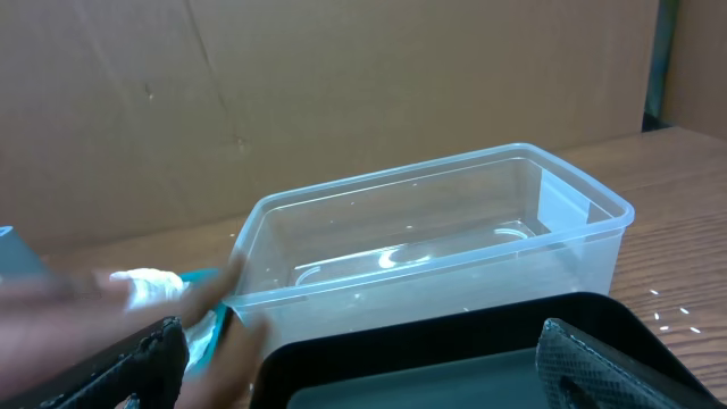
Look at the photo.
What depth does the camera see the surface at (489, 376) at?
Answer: Close to 27.3 centimetres.
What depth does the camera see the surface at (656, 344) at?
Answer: Close to 23.0 centimetres.
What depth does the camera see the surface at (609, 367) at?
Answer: Close to 6.8 centimetres.
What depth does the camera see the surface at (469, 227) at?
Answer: Close to 46.3 centimetres.
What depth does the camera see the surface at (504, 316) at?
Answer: Close to 26.8 centimetres.
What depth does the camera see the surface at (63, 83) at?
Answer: Close to 53.5 centimetres.
